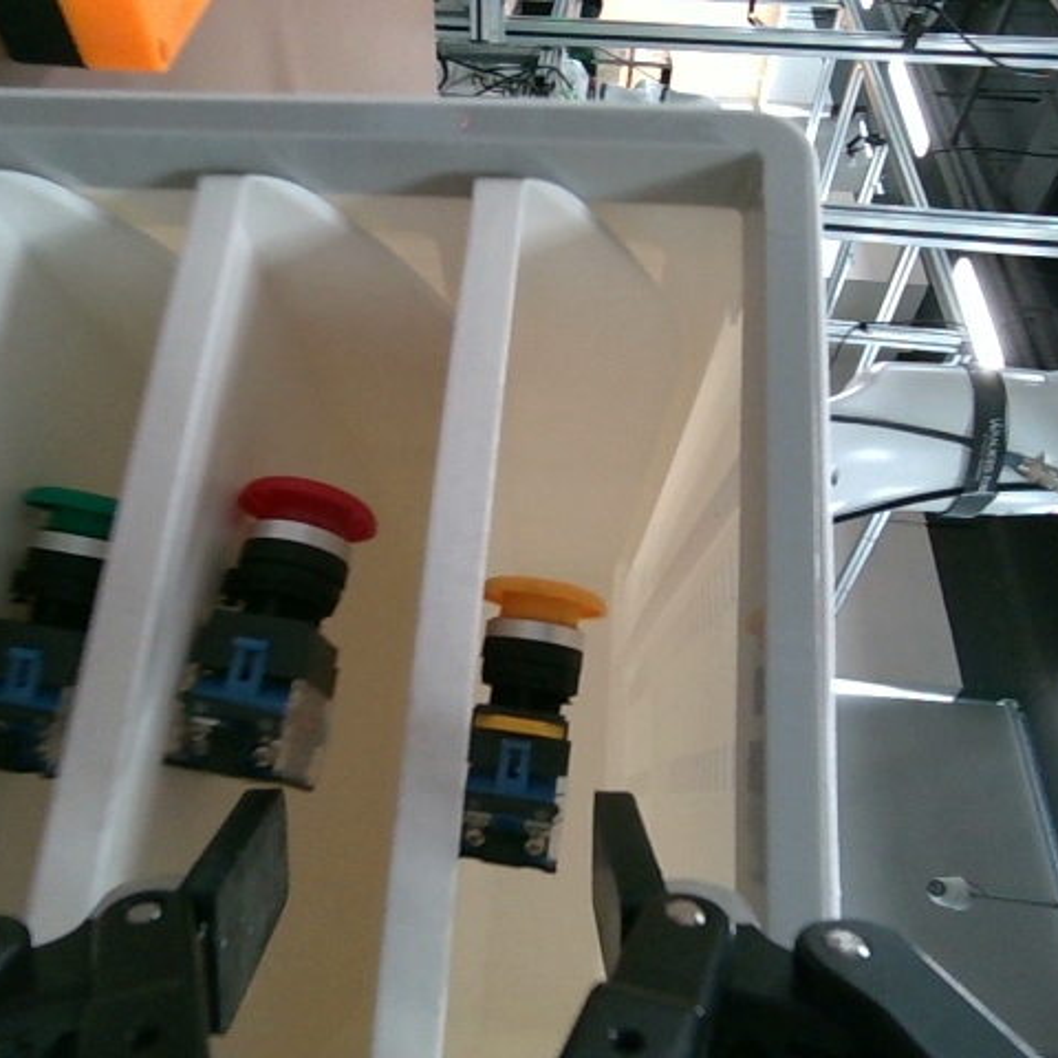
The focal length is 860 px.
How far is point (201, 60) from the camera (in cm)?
49.9
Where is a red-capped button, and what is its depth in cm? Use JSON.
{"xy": [305, 501], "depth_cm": 23.4}
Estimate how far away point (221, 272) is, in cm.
20.1
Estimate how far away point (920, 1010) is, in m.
0.093
